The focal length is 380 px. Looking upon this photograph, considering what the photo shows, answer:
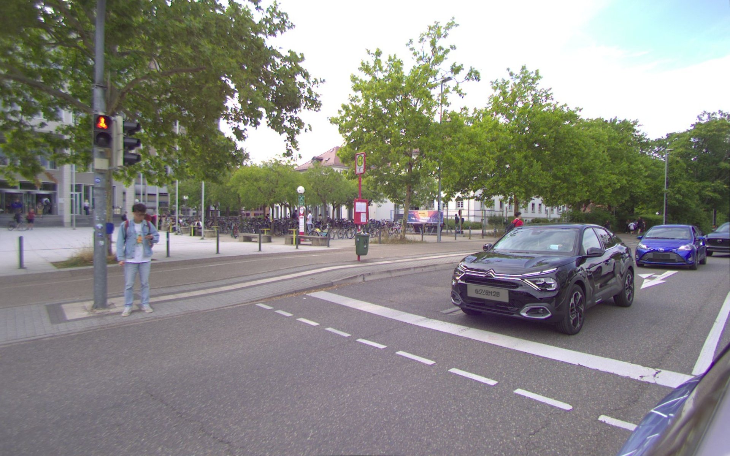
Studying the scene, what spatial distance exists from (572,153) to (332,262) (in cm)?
2509

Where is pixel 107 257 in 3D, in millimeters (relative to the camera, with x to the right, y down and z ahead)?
(-4476, 571, 6696)

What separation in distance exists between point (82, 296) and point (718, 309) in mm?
11576

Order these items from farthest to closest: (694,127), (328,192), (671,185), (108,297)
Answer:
(694,127) > (671,185) > (328,192) > (108,297)

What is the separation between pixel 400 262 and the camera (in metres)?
11.4

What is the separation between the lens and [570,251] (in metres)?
5.67

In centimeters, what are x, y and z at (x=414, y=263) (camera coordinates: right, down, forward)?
(161, 114, 1123)

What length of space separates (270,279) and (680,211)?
157ft

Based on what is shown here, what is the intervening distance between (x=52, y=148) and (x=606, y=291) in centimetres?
1519

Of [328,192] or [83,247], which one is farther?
[328,192]

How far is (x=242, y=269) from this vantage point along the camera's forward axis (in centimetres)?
1007

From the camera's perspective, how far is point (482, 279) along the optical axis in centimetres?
575

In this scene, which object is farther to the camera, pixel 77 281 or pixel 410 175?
pixel 410 175

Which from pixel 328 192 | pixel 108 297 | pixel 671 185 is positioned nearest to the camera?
pixel 108 297

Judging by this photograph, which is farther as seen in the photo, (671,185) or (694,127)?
(694,127)

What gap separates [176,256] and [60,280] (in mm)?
4375

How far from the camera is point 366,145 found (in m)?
16.6

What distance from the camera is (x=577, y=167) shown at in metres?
25.3

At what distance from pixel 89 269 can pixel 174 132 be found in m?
6.43

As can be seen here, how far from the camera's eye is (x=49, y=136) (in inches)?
459

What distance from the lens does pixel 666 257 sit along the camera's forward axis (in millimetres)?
12796

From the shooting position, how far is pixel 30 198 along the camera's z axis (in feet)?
134

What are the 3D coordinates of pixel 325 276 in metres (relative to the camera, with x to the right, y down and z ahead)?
(-0.84, 1.24, 9.13)
